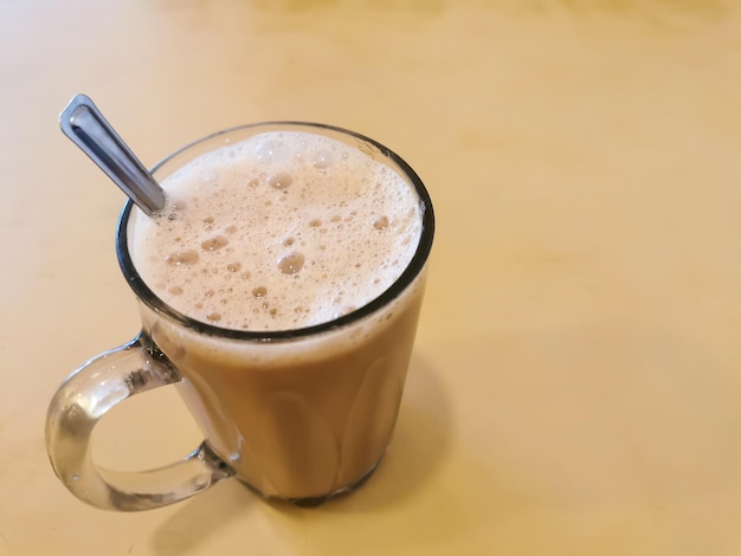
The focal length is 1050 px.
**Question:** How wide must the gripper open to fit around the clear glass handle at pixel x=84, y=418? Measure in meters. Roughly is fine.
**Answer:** 0.04 m

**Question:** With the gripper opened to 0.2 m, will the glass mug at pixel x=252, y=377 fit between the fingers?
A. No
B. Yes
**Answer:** B. Yes

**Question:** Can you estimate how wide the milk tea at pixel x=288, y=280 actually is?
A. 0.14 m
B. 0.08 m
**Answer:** B. 0.08 m

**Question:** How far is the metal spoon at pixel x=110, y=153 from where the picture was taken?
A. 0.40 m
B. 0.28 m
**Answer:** B. 0.28 m

